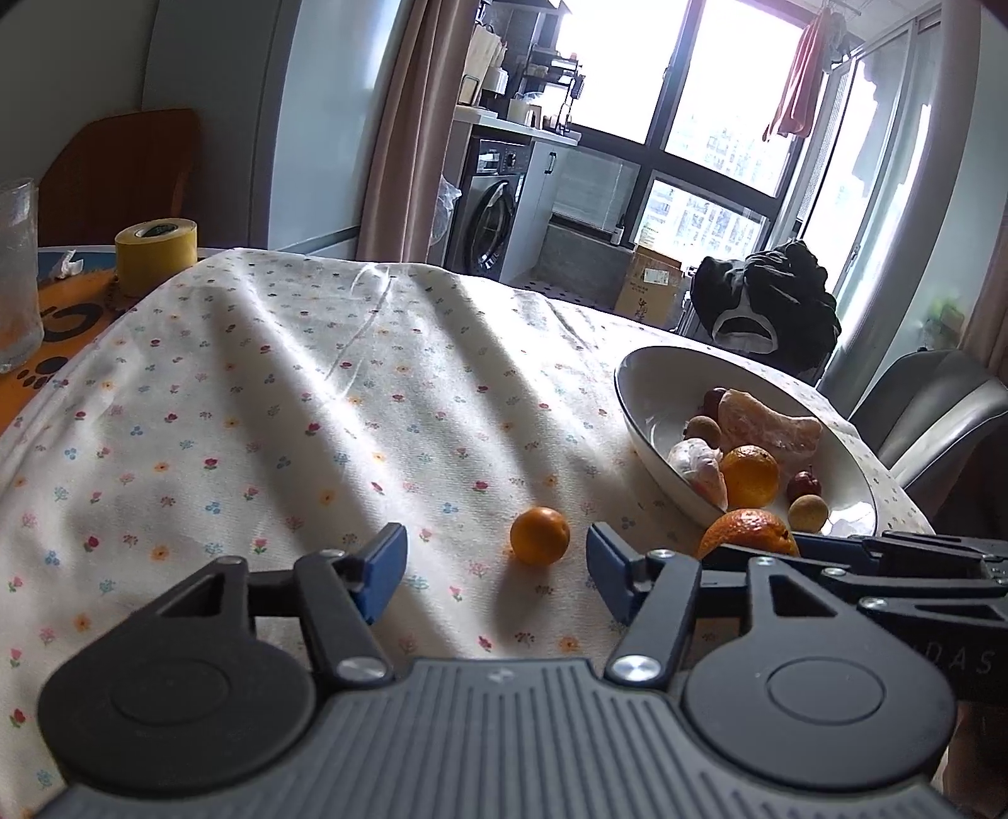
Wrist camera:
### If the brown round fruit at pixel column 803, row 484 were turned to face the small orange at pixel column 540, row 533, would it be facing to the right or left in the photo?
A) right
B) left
B

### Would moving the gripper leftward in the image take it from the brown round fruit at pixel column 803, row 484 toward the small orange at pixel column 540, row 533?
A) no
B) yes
B

